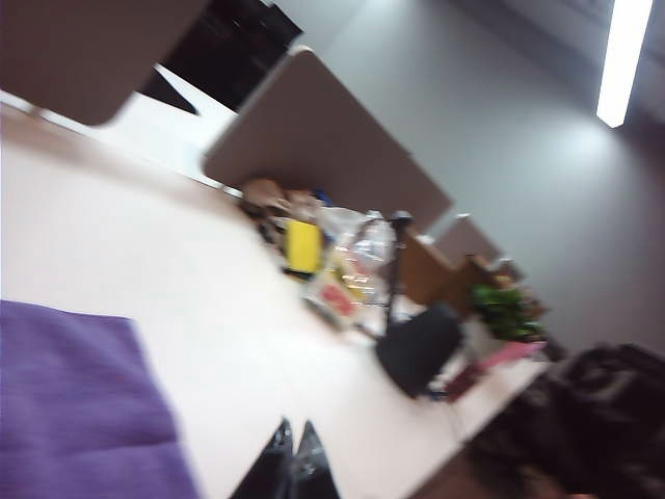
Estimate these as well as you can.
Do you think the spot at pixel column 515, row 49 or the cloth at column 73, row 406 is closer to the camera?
the cloth at column 73, row 406
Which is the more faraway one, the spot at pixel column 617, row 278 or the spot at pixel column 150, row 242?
the spot at pixel column 617, row 278
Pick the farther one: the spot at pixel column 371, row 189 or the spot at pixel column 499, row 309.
the spot at pixel column 499, row 309
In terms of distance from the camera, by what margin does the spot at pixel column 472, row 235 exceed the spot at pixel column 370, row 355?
about 1.43 m
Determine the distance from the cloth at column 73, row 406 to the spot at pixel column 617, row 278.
about 3.72 m
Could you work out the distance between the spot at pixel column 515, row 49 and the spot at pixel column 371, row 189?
about 2.78 m
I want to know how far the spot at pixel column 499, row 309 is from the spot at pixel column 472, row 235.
about 0.92 m
